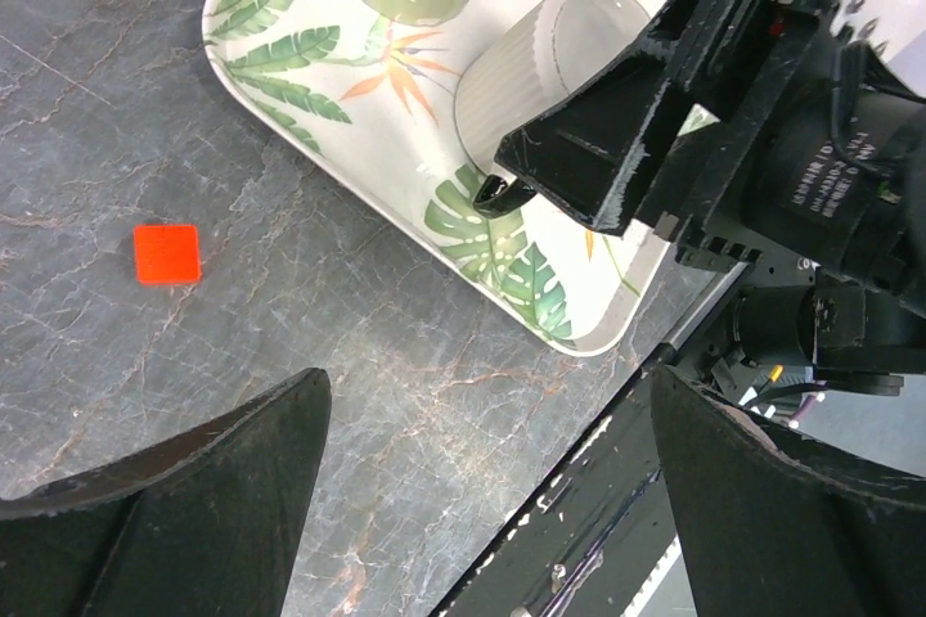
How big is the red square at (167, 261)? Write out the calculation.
Actual span ≈ 2.7 cm
Opposite edges: (167, 225), (167, 284)
Apparent span = 284 − 225 = 59 px
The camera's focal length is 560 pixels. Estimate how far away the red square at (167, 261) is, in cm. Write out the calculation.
Depth = focal length × actual span ÷ apparent span = 560 × 2.7 ÷ 59 = 25.6 cm
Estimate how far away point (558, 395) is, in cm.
37.6
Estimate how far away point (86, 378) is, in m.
0.253
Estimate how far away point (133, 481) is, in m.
0.077
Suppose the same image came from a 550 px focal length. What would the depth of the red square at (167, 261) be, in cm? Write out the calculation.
Depth = focal length × actual span ÷ apparent span = 550 × 2.7 ÷ 59 = 25.2 cm
